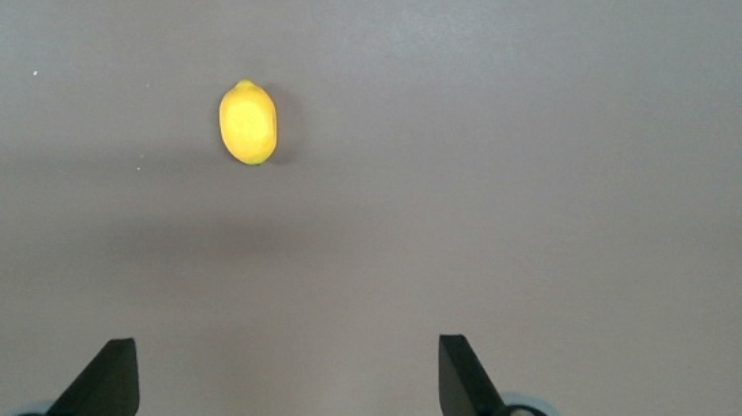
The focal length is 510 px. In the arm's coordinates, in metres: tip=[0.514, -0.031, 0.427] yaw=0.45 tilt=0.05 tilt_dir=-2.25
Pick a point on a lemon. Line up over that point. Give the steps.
Lemon: at (246, 110)
Where the gripper would land: (326, 159)
Error right in the image ≈ -0.081 m
Error up in the image ≈ 0.060 m
Image right, in the arm's axes = (cos(yaw), sin(yaw)) = (cos(0.45), sin(0.45)) = (0.900, 0.435)
Image up, in the arm's axes = (-sin(yaw), cos(yaw)) = (-0.435, 0.900)
Move = error right · image right + error up · image up = -0.081 · (0.900, 0.435) + 0.060 · (-0.435, 0.900) = (-0.099, 0.019) m
New position = tip + move = (0.514, -0.031) + (-0.099, 0.019) = (0.415, -0.012) m
Distance to move = √((-0.099)² + 0.019²) = 0.101 m
Already lined up (within 0.02 m)? 0.101 ≥ 0.02, so no
